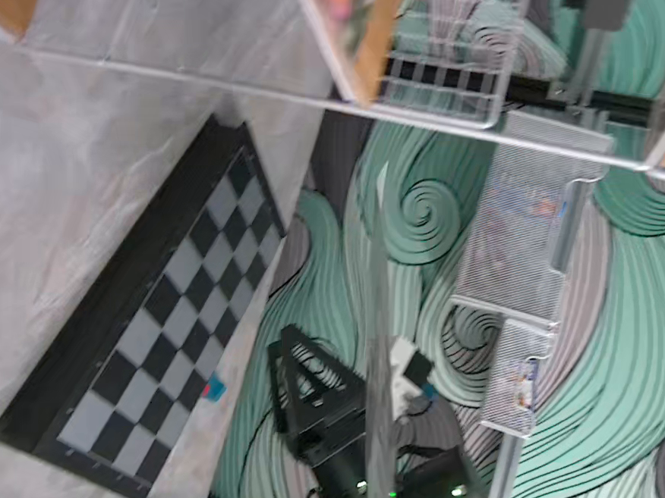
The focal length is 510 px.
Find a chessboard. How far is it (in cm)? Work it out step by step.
Location: (153, 321)
Opposite edges: (66, 470), (249, 134)
Span in the image = sqrt((249 - 66)^2 + (470 - 134)^2) = 383 px
Actual span: about 35.3 cm
Depth = focal length * actual span / span in the image = 510 * 35.3 / 383 = 47.0 cm
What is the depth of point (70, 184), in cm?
41.2
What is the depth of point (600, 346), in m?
0.77
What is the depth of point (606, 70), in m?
0.75
